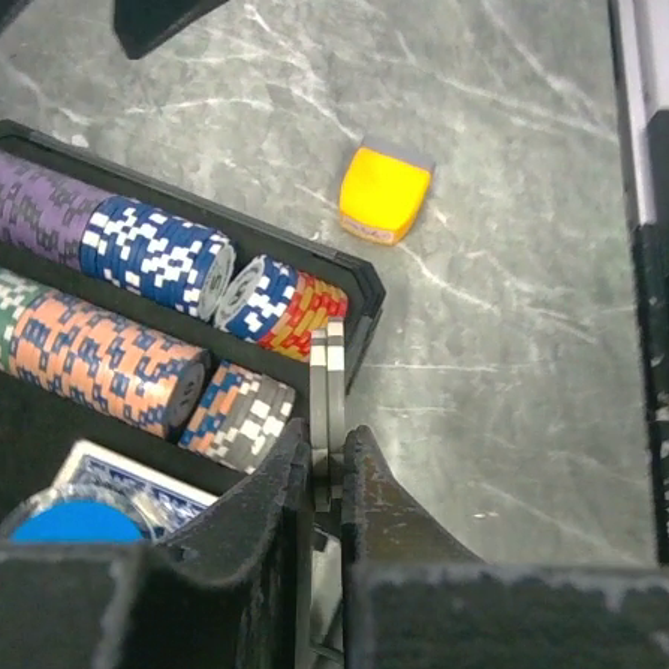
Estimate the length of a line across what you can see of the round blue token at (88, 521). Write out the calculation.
Real size ≈ 3.6 cm
Opposite edges: (24, 521), (133, 521)
Size in the image = 133 − 24 = 109 px
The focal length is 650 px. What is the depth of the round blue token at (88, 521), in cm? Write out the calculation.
Depth = focal length × real size / size in the image = 650 × 3.6 / 109 = 21.5 cm
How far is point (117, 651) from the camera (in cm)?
3.3
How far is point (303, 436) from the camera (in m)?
0.133
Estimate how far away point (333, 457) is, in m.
0.129
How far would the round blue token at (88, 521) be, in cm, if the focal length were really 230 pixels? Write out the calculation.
Depth = focal length × real size / size in the image = 230 × 3.6 / 109 = 7.6 cm
